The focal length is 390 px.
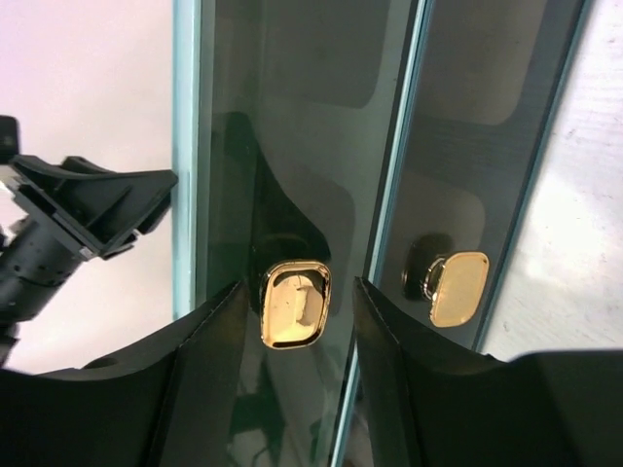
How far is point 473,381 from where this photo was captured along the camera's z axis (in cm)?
4.3

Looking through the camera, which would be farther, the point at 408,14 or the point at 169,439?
the point at 408,14

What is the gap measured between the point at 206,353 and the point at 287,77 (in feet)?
0.307

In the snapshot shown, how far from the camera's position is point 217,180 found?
134 millimetres

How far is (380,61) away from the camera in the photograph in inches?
5.53

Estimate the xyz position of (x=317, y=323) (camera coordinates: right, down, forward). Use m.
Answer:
(0.002, 0.034, 0.152)

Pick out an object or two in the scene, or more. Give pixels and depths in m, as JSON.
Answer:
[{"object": "gold knob", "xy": [296, 304], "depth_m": 0.147}]

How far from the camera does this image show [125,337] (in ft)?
2.314

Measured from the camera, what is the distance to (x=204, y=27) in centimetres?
11.8

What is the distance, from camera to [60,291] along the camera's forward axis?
2.060 ft

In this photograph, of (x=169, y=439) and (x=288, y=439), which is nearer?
(x=169, y=439)

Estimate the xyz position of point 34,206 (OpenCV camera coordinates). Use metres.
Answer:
(-0.205, -0.022, 0.280)

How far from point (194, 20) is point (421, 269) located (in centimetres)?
13.6

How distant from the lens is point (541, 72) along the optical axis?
16.5cm

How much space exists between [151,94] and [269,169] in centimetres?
50.6

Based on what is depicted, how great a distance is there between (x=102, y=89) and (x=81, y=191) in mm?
309

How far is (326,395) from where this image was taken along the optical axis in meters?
0.200

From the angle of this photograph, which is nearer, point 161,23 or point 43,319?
point 161,23
